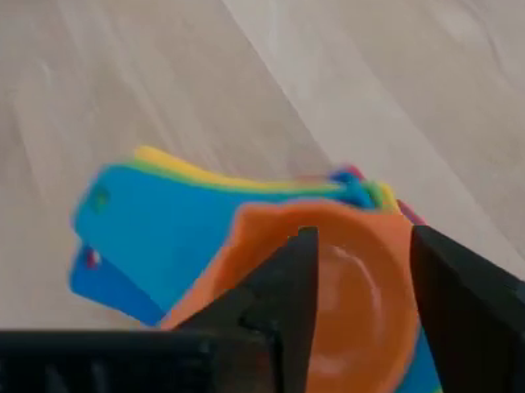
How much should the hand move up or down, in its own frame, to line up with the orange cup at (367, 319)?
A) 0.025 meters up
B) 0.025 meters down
B
